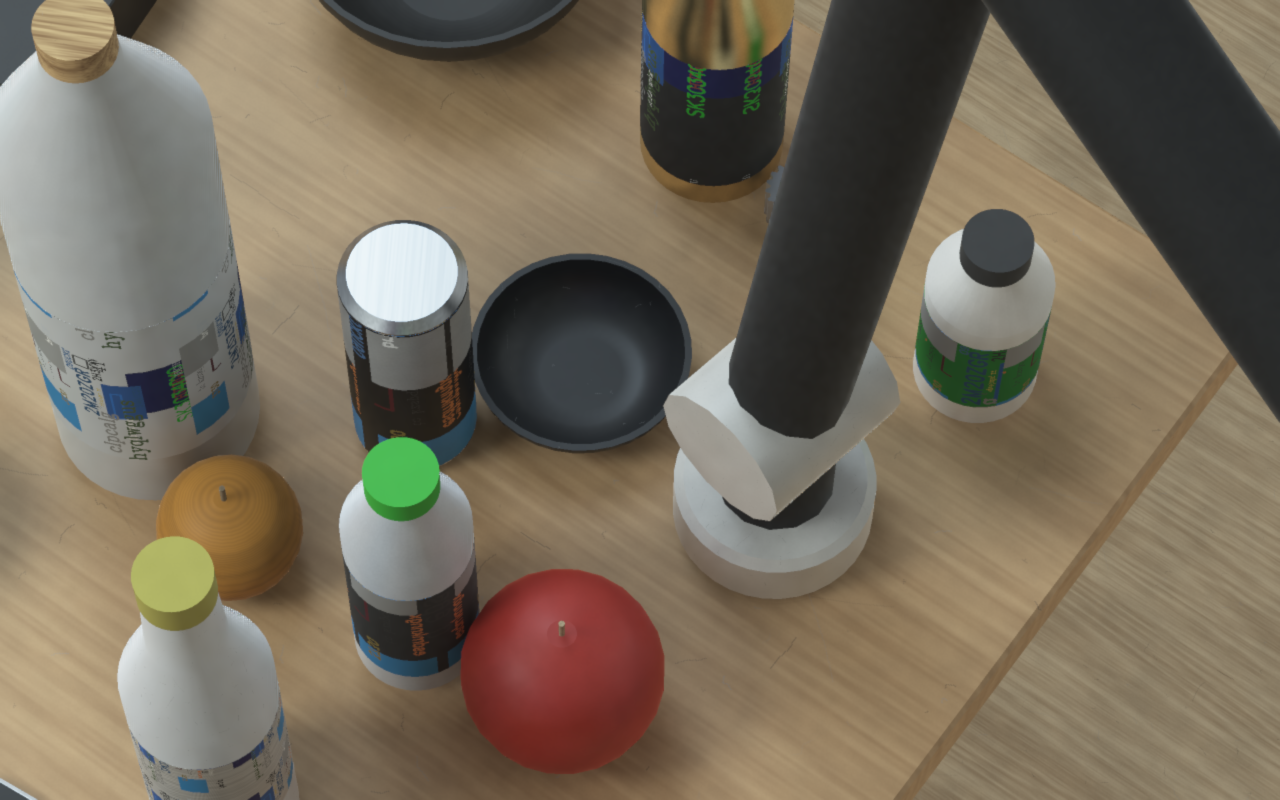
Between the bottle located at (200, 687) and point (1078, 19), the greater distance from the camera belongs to the bottle located at (200, 687).
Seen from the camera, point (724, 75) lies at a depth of 1.67 m.
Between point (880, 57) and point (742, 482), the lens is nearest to point (880, 57).
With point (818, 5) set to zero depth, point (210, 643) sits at -1.26 m.
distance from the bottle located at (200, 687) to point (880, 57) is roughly 0.38 m
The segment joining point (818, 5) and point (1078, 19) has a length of 1.56 m.
